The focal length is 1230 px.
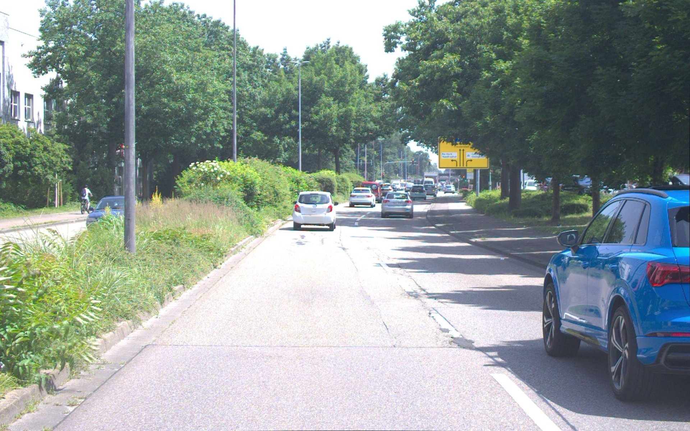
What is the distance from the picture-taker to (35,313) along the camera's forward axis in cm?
914

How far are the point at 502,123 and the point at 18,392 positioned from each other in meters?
38.2

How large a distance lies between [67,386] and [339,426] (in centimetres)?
248

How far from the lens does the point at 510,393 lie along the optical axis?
9.62 meters

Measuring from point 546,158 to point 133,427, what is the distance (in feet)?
125

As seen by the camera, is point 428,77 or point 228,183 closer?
point 228,183

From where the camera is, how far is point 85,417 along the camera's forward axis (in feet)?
27.7

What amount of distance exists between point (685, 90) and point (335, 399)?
17851mm

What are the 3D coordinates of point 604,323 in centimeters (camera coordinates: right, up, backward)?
(213, -91, -1005)

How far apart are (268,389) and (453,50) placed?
4961cm

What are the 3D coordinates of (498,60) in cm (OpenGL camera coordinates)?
(640, 613, -5045)

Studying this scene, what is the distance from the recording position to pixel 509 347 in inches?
510

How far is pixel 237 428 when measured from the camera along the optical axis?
26.5 feet

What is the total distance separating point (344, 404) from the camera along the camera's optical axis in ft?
30.1

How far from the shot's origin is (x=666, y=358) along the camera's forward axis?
8242mm

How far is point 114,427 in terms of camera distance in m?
8.08

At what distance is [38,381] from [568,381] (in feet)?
14.4

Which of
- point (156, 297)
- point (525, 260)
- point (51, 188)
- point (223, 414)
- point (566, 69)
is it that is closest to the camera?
point (223, 414)

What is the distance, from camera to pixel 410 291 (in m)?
20.3

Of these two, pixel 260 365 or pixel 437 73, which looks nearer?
pixel 260 365

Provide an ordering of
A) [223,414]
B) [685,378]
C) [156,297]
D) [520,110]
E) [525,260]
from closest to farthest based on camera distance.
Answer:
[685,378] → [223,414] → [156,297] → [525,260] → [520,110]

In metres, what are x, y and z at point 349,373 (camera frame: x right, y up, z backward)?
(0.05, -1.39, -10.57)
